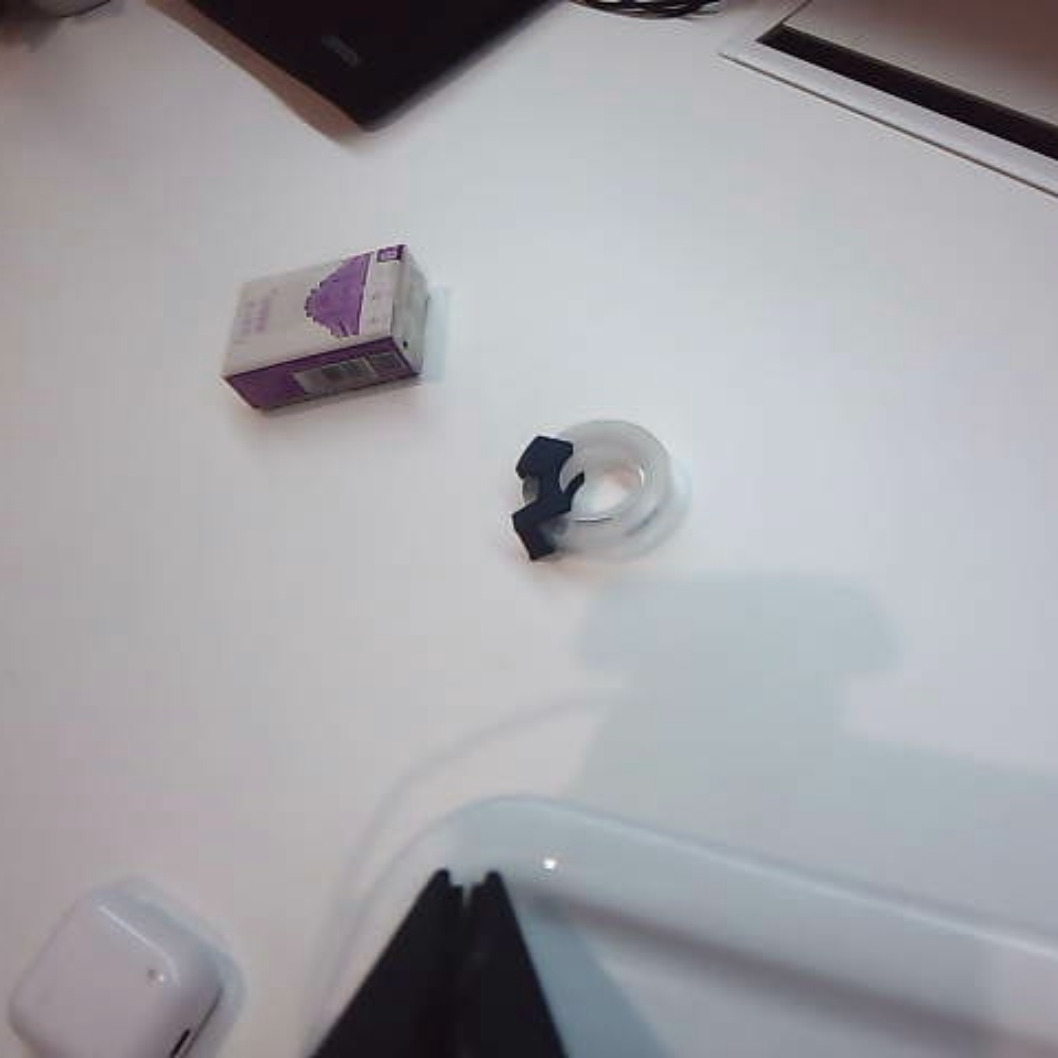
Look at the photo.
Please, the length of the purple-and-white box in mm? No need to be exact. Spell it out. eighty-two millimetres
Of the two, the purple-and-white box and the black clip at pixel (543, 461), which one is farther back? the purple-and-white box
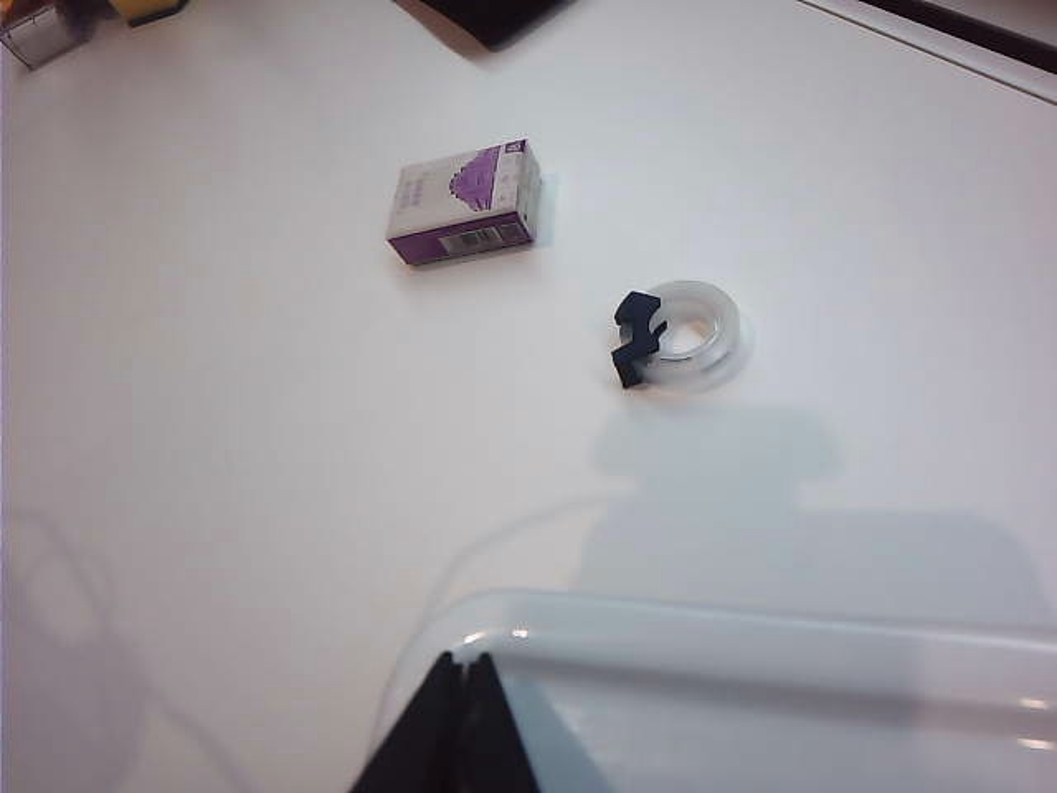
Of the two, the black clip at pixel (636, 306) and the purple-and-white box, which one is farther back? the purple-and-white box
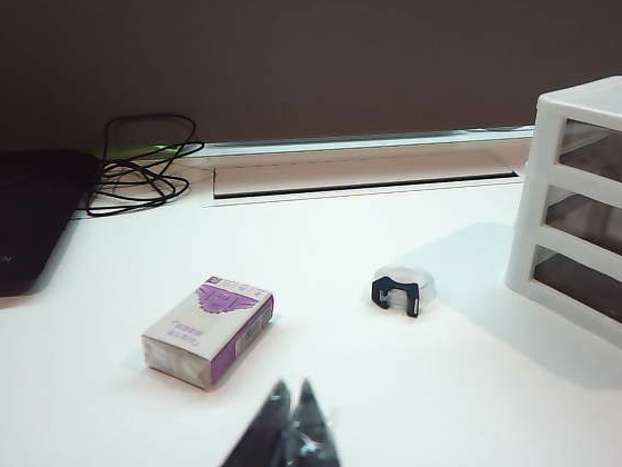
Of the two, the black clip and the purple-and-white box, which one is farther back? the black clip
